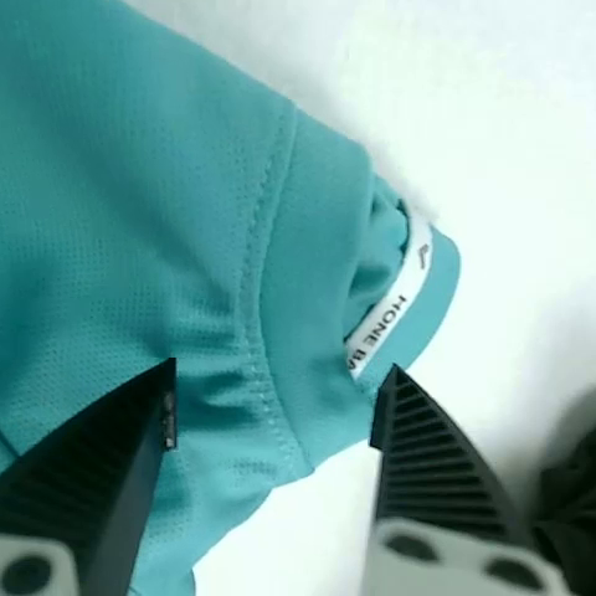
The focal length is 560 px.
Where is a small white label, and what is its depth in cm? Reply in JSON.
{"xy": [384, 317], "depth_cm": 14.6}
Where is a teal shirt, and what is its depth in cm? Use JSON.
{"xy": [61, 201], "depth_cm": 13.4}
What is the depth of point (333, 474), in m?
0.17
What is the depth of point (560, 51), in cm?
14.4
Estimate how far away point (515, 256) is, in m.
0.15
